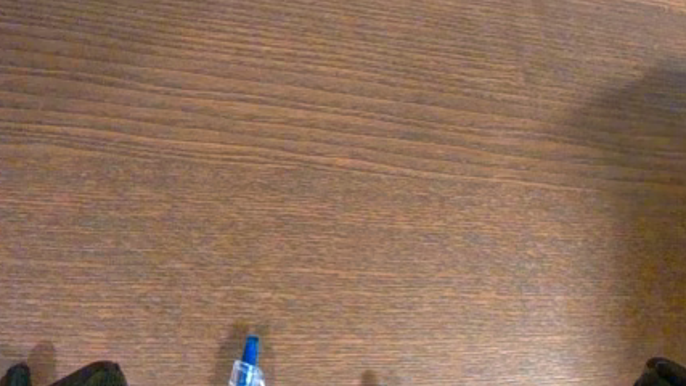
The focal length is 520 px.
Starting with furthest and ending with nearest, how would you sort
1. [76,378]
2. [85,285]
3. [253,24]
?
1. [253,24]
2. [85,285]
3. [76,378]

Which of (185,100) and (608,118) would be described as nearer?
(185,100)

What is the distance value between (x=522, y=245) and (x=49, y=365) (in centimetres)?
20.5

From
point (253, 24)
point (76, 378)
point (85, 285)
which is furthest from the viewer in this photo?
point (253, 24)

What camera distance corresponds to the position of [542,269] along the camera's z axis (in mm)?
239

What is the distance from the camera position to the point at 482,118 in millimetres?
248

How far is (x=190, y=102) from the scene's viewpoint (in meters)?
0.232

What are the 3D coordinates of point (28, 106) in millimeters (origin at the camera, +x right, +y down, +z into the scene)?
(-127, -35, 224)

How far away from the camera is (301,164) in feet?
0.766

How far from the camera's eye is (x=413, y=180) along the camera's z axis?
9.39 inches

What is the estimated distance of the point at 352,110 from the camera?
0.240 m

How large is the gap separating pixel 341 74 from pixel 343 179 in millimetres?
49

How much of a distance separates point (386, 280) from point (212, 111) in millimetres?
105

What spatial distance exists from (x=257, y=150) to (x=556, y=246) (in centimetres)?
14.7

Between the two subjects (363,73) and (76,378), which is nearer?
(76,378)

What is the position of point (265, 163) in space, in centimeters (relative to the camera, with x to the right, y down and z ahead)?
(-3.3, -1.3, 23.2)

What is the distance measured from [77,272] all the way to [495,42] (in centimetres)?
21.3

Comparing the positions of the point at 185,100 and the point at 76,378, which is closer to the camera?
the point at 76,378

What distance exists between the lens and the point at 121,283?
0.712 ft

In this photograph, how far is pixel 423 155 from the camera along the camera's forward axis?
0.241 meters

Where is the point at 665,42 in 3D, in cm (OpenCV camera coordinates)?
(17.5, -8.2, 26.8)

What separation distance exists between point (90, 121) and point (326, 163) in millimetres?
99

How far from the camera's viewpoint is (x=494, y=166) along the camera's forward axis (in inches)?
9.63
